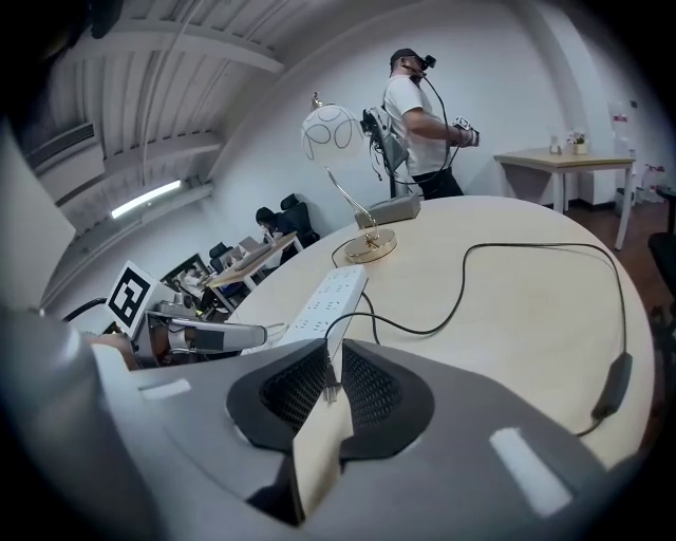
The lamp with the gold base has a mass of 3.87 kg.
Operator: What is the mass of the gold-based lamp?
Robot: 3.87 kg
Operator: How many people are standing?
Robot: One person
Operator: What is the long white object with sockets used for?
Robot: It is used to plug several electrical devices into one power source.
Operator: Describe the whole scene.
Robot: A gripper's dark, textured fingers hold the end of a black cable above a round, light wood table with a white power strip and a gold-based lamp on it. Behind the table, a man in a white T-shirt and black cap stands with gear on his head and hands. Farther back, someone sits near a desk in a white-walled room with a ribbed ceiling.
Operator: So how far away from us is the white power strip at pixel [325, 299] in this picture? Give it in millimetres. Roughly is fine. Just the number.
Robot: 273
